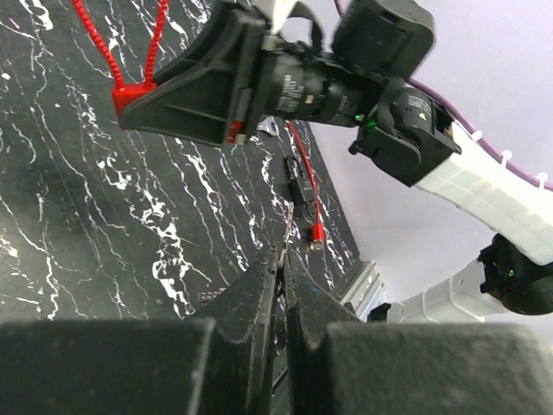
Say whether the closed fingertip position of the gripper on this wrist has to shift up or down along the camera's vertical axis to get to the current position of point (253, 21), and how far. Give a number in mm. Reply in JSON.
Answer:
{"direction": "up", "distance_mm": 144}

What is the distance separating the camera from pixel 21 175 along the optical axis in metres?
0.354

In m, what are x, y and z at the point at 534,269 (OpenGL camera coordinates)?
(0.282, -0.067, -0.397)

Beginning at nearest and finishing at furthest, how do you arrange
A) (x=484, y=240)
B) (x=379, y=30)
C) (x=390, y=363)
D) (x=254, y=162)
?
(x=390, y=363)
(x=379, y=30)
(x=254, y=162)
(x=484, y=240)

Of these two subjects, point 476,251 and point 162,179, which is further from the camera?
point 476,251

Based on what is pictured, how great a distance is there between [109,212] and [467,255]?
0.742m

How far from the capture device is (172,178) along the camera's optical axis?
499 millimetres

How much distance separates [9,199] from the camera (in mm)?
340

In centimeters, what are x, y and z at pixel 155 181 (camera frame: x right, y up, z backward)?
(-15.3, 3.2, -47.5)

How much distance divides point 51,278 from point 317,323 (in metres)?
0.352

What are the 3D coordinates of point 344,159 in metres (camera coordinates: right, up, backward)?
(0.161, 0.113, -0.882)

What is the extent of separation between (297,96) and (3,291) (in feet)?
0.972

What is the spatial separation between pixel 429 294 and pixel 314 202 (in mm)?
307

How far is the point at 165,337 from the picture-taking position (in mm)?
33

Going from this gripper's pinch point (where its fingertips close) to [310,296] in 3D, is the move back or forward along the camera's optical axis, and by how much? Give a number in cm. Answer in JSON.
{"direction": "back", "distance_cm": 5.6}

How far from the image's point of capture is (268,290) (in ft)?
0.328

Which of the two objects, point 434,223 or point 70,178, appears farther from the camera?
point 434,223

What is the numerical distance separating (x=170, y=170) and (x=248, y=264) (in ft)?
0.595

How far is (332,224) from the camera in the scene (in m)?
0.826

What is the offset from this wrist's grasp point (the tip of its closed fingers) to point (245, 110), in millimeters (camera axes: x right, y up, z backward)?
(-25, 95, -143)

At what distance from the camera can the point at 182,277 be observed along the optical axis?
1.536 ft

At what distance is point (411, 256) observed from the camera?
2.906ft

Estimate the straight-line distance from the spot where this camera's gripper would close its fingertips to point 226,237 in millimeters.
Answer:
408

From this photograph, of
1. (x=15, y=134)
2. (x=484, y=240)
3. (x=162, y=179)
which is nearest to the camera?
(x=15, y=134)

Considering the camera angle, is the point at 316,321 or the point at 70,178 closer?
the point at 316,321

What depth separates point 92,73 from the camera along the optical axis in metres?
0.445

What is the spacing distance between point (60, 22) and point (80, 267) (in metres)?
0.280
